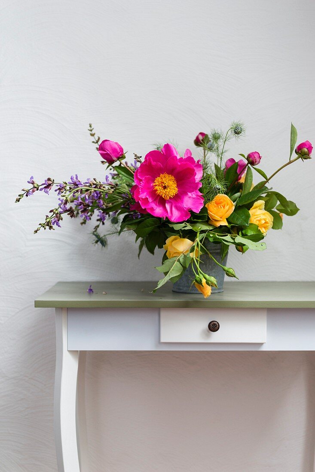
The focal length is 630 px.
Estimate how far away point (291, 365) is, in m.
1.600
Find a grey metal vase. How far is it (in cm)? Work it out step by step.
Location: (206, 269)
Edges: (179, 292), (226, 254)
Apparent span = √((226 − 179)² + (292 − 254)²) = 60 px
True span ≈ 13.1 cm
Distance from the camera = focal length × true span / apparent span = 630 × 13.1 / 60 = 137.6 cm
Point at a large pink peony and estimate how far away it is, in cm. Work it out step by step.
Location: (168, 184)
Edges: (158, 150), (180, 220)
Apparent span = √((180 − 158)² + (220 − 150)²) = 73 px
True span ≈ 14.5 cm
Distance from the camera = focal length × true span / apparent span = 630 × 14.5 / 73 = 125.1 cm
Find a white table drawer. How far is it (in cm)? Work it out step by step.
Location: (201, 319)
Edges: (160, 325), (266, 325)
Apparent span = 266 − 160 = 106 px
True span ≈ 21.8 cm
Distance from the camera = focal length × true span / apparent span = 630 × 21.8 / 106 = 129.6 cm
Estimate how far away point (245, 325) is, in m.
1.289
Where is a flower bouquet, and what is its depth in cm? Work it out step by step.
Location: (179, 204)
Edges: (16, 200), (297, 209)
Apparent span = √((297 − 16)² + (209 − 200)²) = 281 px
True span ≈ 58.5 cm
Distance from the camera = focal length × true span / apparent span = 630 × 58.5 / 281 = 131.2 cm
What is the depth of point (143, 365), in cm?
158.7
